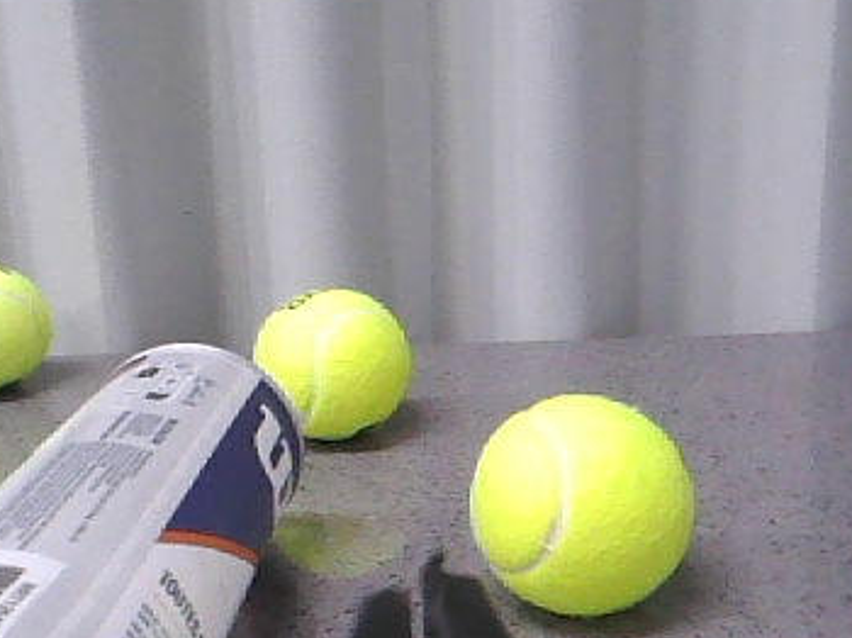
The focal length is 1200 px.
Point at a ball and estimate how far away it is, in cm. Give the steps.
Pixel: (583, 507)
Endpoints: (471, 506), (694, 506)
Size in pixels = 694 − 471 = 223 px
Actual size ≈ 6.6 cm
Distance = focal length × actual size ÷ size in pixels = 1200 × 6.6 ÷ 223 = 35.5 cm
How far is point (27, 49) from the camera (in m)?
0.64
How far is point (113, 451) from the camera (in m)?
0.32
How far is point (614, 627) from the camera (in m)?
0.36
